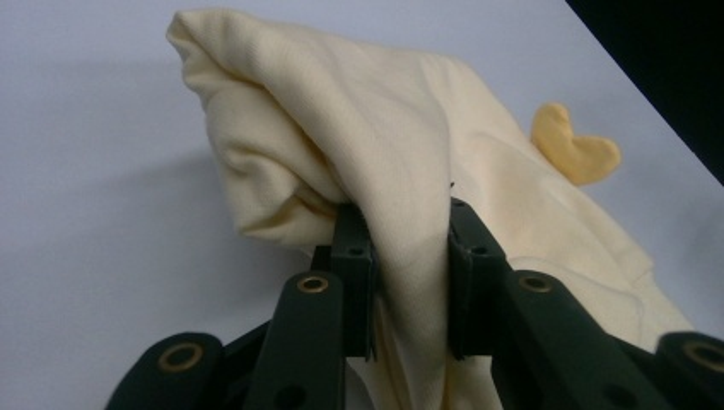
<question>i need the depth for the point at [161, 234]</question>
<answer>12.2 centimeters</answer>
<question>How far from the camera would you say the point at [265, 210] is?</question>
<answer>9.4 centimeters</answer>
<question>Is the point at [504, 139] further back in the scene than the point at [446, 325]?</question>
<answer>yes</answer>
